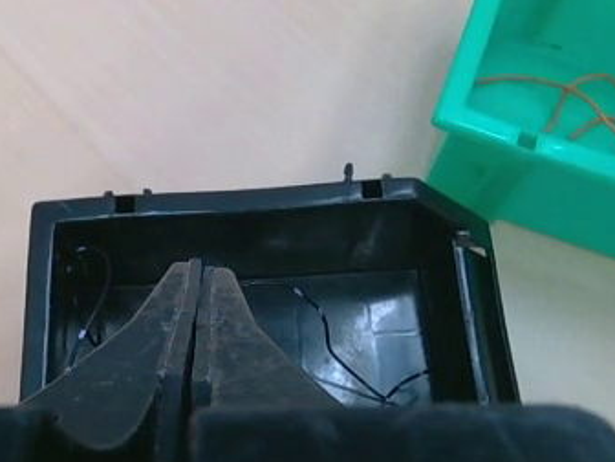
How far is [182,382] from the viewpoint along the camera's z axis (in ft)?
0.29

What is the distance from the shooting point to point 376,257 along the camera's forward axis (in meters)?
0.30

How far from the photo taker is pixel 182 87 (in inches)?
14.15

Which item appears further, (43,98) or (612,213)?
(43,98)

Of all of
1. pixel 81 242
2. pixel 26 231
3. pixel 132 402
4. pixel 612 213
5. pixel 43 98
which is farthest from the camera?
pixel 43 98

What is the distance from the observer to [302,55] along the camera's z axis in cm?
37.0

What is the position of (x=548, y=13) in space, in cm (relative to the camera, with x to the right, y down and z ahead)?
(11.5, -10.4, 35.2)

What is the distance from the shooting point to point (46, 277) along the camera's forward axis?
0.24m

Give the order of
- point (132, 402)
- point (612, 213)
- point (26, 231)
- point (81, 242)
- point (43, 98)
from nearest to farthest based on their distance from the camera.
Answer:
point (132, 402) < point (81, 242) < point (612, 213) < point (26, 231) < point (43, 98)

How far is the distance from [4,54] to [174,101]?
0.318ft

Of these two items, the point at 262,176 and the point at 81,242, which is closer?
the point at 81,242

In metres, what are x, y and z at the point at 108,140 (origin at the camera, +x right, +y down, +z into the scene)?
(-0.099, -0.045, 0.346)

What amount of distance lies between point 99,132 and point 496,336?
20.6cm

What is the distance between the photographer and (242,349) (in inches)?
3.82

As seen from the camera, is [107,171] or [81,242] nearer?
[81,242]

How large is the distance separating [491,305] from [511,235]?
0.07 metres

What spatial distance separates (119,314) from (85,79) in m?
0.13

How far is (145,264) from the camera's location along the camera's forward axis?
280mm

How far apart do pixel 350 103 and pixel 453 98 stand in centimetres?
9.5

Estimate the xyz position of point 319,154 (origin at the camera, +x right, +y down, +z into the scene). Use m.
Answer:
(0.005, -0.037, 0.350)

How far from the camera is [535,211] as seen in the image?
0.32 metres

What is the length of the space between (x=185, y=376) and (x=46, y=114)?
0.967ft

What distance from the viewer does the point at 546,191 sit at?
0.30 metres
